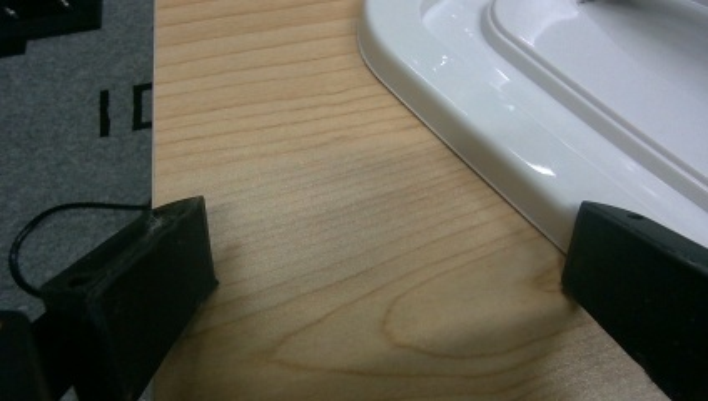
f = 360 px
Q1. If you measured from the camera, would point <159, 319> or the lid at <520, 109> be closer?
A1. Point <159, 319>

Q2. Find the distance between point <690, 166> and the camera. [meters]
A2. 0.11 meters

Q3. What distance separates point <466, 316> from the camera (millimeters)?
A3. 95 millimeters

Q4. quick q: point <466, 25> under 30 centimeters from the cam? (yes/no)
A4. Yes

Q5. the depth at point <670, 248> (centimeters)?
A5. 6 centimeters

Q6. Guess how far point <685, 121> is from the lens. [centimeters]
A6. 12 centimeters

